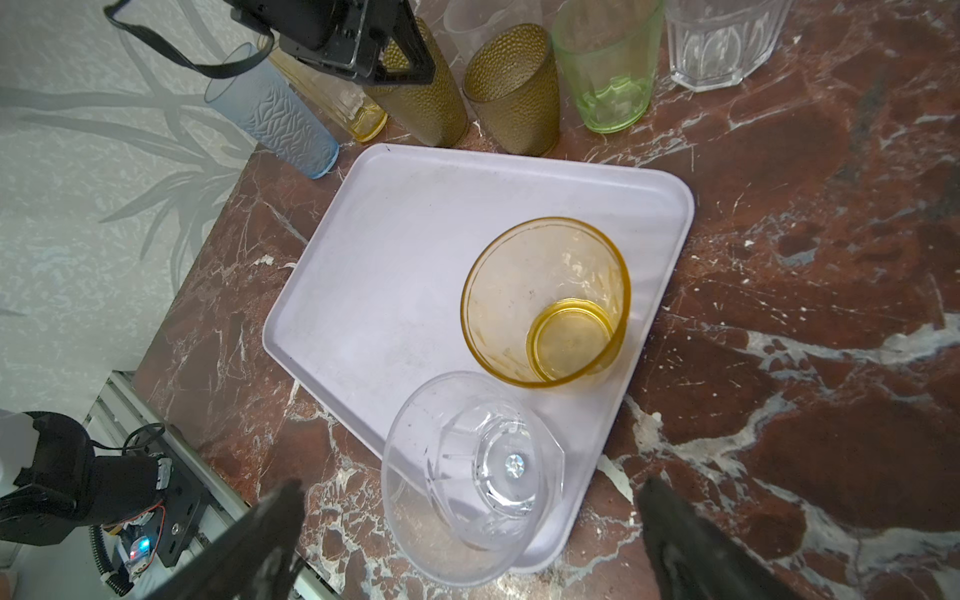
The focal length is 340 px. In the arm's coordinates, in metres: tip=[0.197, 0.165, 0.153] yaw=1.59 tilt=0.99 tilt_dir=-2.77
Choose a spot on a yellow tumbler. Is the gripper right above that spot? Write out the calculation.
Yellow tumbler: at (546, 300)
Where the gripper would land: (576, 484)
Error right in the image ≈ -0.005 m
Error up in the image ≈ 0.112 m
Image right, in the arm's axes = (cos(yaw), sin(yaw)) = (cos(1.59), sin(1.59)) = (-0.019, 1.000)
Image up, in the arm's axes = (-sin(yaw), cos(yaw)) = (-1.000, -0.019)
Move = error right * image right + error up * image up = -0.005 * (-0.019, 1.000) + 0.112 * (-1.000, -0.019) = (-0.112, -0.007) m
Goal = tip + move = (0.197, 0.165) + (-0.112, -0.007) = (0.085, 0.158) m
Length of the move = sqrt((-0.112)^2 + (-0.007)^2) = 0.112 m
Lined up (within 0.02 m)? 0.112 >= 0.02, so no
